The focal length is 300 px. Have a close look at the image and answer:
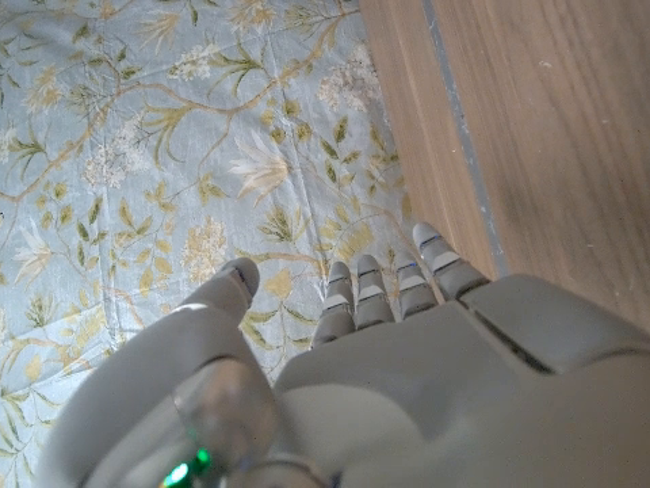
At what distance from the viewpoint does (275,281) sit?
460 millimetres

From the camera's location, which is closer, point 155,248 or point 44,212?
point 155,248

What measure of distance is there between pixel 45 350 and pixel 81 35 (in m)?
0.57

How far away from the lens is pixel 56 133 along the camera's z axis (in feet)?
1.91

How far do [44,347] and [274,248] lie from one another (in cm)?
40.7

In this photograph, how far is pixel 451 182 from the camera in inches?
11.93

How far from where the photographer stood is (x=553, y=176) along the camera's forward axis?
0.526ft

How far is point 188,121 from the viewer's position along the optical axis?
0.54m

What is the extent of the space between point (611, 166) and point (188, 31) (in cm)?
69.8

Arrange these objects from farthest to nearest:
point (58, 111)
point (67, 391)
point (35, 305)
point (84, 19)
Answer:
point (84, 19) → point (58, 111) → point (35, 305) → point (67, 391)

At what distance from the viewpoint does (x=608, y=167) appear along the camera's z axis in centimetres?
12.7

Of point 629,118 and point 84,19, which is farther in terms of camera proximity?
point 84,19

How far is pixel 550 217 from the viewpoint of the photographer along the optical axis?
0.555 ft

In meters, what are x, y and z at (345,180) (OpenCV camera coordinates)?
(0.035, -0.095, 0.499)

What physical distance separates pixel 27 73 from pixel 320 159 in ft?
2.10

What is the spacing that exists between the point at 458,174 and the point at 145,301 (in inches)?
18.34

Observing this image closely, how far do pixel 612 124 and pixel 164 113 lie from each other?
2.013 feet

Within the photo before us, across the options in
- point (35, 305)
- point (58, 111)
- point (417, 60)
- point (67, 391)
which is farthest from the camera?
point (58, 111)

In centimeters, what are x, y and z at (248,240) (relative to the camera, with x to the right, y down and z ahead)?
(-12.0, -0.4, 47.5)

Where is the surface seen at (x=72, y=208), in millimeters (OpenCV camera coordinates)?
(-442, -57, 538)

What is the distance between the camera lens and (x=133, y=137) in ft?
1.79

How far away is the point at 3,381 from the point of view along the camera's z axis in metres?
0.51

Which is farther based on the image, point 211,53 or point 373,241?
point 211,53
